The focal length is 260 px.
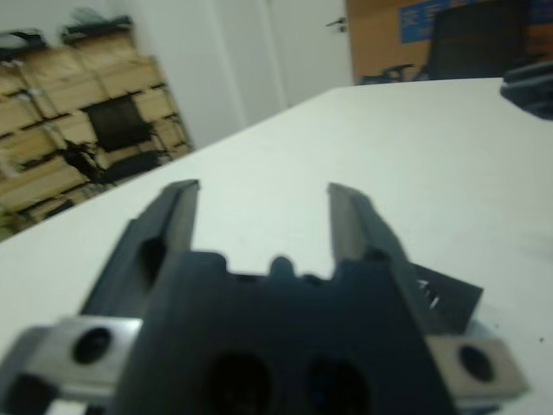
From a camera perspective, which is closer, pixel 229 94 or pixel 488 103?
pixel 488 103

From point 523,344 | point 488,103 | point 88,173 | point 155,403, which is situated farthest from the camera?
point 88,173

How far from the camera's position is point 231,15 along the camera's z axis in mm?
1978

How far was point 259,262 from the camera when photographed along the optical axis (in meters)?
0.239

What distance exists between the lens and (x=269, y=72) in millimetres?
2248

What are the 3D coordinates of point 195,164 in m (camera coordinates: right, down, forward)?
(-0.185, -0.097, 0.574)

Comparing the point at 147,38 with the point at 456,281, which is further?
the point at 147,38

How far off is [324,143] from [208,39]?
1992mm

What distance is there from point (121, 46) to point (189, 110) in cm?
75.1

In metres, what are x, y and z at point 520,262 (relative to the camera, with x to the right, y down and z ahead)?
(0.162, 0.037, 0.177)

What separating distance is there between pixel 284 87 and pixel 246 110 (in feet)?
1.278

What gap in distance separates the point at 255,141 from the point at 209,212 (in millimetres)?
315

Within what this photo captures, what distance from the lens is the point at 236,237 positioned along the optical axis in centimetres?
28.6

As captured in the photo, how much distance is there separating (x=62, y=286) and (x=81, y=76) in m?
2.191

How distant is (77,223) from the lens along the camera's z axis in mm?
454

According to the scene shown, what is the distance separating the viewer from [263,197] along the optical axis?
1.170 ft

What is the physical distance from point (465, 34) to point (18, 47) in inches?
106.17

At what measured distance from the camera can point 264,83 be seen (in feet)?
7.412

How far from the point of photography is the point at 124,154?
195.9 cm

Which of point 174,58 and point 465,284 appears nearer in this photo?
point 465,284

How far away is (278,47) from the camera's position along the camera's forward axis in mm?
2092

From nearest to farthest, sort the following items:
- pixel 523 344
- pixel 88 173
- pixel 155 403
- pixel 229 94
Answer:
pixel 155 403, pixel 523 344, pixel 88 173, pixel 229 94

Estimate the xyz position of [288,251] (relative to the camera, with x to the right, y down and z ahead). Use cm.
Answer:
(1.1, 4.1, 24.3)
